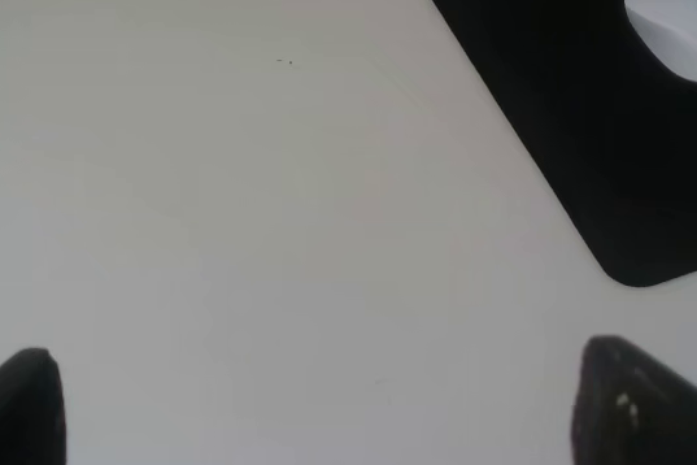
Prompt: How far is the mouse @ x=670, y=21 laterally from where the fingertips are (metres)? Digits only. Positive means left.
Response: -0.222

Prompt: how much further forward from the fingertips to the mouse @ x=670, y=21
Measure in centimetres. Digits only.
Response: 36.2

